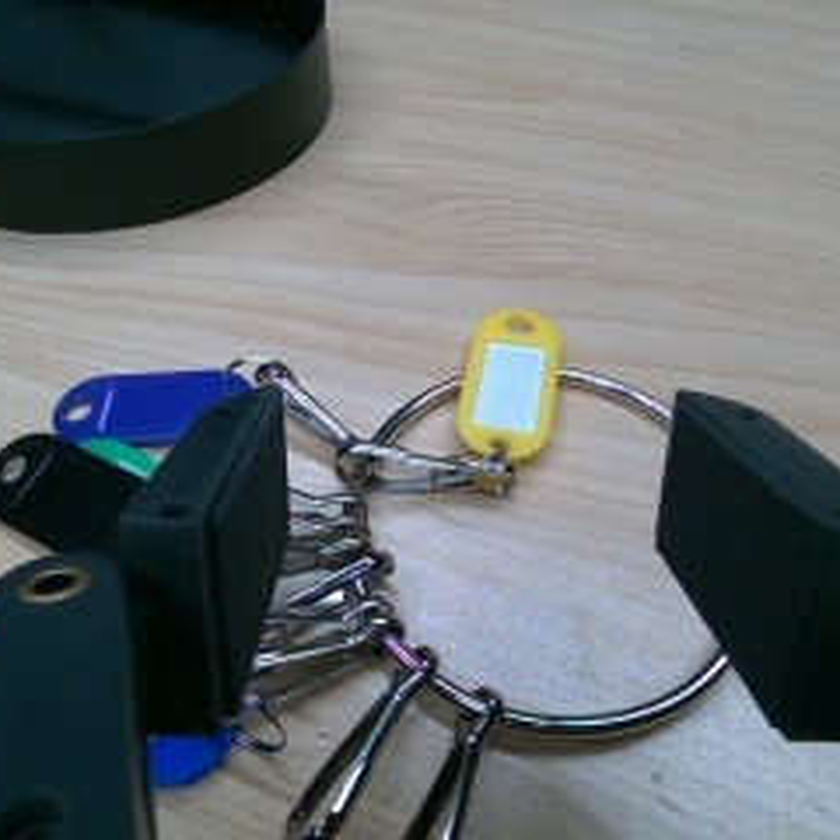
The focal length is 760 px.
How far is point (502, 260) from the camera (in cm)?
21.8
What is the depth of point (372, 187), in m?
0.242
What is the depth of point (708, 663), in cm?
14.2
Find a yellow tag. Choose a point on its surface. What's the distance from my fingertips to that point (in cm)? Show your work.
Where the fingertips would meet: at (471, 464), depth ≈ 11.2 cm
Yellow tag: at (509, 393), depth ≈ 17.5 cm
Ahead = object depth - fingertip depth = 17.5 - 11.2 = 6.3 cm
Right of the fingertips ≈ 1.4 cm
Down from the fingertips ≈ -1.2 cm
Straight-line distance = sqrt(ahead^2 + right^2 + down^2) = sqrt(6.3^2 + 1.4^2 + (-1.2)^2) = 6.6 cm
